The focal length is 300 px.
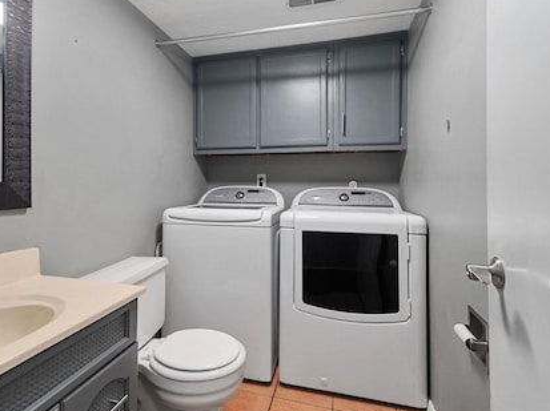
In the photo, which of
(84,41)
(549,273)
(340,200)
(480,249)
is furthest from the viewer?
(340,200)

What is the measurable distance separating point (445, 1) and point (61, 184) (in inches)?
77.6

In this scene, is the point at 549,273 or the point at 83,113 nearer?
the point at 549,273

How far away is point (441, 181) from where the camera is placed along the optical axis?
153 cm

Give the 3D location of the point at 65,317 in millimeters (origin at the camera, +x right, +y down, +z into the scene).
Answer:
(-609, 319, 810)

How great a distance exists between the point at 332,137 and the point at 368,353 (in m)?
1.47

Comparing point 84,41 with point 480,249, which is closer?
point 480,249

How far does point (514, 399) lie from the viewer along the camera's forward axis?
24.1 inches

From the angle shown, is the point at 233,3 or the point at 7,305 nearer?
the point at 7,305

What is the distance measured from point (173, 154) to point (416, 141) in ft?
5.56

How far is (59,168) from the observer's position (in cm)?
124

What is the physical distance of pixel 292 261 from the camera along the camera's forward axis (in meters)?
1.88

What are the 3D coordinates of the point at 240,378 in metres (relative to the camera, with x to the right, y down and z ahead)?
(-0.17, 0.79, 1.38)

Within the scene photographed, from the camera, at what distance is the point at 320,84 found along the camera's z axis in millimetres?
2297

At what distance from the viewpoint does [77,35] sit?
4.29ft

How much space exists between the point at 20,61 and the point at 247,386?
2.08 m

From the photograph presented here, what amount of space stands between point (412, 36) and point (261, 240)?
5.64ft

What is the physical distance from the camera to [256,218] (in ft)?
6.04

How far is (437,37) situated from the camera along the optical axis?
1.55m

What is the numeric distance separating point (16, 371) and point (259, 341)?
4.69ft

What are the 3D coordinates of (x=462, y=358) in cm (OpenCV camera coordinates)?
(74, 61, 131)

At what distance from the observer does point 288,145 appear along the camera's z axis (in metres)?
2.37

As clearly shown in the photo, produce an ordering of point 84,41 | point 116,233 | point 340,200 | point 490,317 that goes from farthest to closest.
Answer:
1. point 340,200
2. point 116,233
3. point 84,41
4. point 490,317
